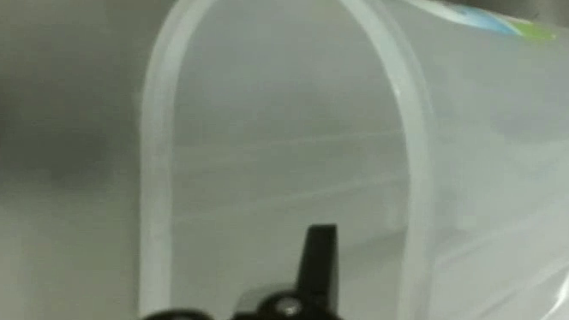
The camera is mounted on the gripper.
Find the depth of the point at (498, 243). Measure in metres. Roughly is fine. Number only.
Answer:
0.16
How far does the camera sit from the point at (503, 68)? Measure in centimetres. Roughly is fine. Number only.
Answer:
16
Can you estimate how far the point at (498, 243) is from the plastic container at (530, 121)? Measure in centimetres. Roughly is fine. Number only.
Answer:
4
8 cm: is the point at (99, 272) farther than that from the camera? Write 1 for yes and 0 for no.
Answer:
1
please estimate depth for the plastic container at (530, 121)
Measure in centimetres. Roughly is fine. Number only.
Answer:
17
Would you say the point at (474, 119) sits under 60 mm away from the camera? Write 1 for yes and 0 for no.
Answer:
0
